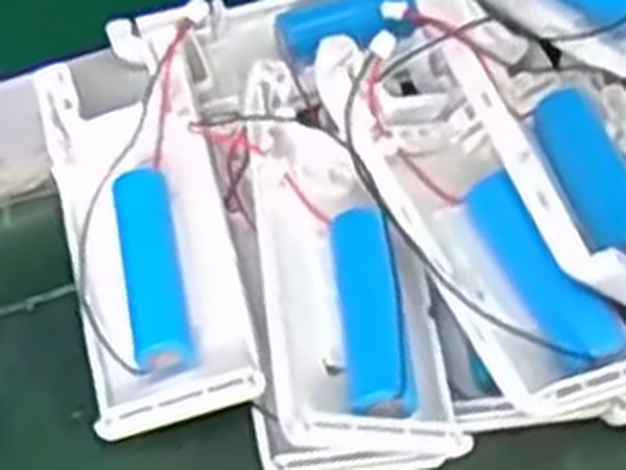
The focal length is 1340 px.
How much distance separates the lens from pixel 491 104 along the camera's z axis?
12.54 inches

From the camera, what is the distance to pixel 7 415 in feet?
0.999

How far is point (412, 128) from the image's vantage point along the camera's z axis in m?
0.331

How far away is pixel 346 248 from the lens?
305 millimetres

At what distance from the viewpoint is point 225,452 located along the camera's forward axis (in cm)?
30.1

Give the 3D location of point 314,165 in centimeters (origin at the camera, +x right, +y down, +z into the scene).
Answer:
(0.0, -1.7, 32.9)

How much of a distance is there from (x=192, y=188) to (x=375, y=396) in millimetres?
78

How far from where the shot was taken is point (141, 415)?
0.297m

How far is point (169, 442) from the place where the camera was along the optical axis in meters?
0.304

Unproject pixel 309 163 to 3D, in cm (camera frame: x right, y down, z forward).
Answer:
(-0.1, -1.7, 32.9)

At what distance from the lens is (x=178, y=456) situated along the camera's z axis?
0.302 m

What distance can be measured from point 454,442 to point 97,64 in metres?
0.157

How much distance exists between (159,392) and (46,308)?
43 mm

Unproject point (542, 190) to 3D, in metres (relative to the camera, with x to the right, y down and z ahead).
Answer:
(0.050, -0.009, 0.301)

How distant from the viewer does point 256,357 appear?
0.985 ft

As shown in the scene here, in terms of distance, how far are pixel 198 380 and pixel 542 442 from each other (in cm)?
8.1

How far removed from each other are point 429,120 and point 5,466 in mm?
133
